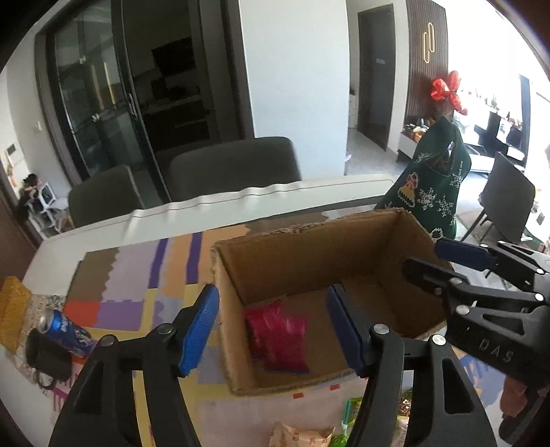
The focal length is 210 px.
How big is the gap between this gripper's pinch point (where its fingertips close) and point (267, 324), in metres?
0.15

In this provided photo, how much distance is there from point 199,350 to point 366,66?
3.62m

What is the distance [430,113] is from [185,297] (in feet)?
9.32

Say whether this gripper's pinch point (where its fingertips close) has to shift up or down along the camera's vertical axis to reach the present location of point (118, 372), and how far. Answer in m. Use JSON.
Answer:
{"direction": "down", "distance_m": 0.017}

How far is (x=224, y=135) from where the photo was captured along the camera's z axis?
1336 mm

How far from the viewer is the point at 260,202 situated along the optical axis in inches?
19.93

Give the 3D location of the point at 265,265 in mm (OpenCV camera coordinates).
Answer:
(-8, 37, 243)

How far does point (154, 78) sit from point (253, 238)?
3.64 metres

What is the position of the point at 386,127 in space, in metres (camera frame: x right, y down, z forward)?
(1.594, -1.487, 2.371)

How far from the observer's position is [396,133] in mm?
1993

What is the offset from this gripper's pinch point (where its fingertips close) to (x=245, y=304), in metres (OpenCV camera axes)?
(-0.039, 0.069, 0.167)

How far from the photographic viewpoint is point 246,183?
1.861 feet

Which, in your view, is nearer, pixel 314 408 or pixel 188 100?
pixel 314 408

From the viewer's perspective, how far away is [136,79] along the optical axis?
2.12 meters

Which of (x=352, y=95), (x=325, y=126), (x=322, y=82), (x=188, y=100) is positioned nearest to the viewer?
(x=322, y=82)

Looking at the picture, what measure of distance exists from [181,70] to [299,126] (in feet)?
8.66

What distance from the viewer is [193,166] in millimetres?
535

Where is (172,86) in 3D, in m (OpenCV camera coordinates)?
(-1.551, -2.277, 2.417)

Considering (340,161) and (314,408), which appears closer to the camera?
(314,408)

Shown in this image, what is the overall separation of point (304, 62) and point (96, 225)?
1.24 metres

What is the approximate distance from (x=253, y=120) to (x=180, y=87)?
2.47m

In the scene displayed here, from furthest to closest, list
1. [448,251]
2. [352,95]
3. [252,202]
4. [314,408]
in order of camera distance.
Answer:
[352,95]
[252,202]
[314,408]
[448,251]

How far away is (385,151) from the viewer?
235.4 centimetres

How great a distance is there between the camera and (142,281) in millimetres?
358

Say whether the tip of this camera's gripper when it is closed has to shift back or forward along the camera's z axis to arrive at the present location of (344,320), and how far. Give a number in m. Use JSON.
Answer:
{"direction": "back", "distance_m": 0.043}

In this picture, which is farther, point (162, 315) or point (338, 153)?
point (338, 153)

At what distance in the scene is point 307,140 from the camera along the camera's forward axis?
1.22 m
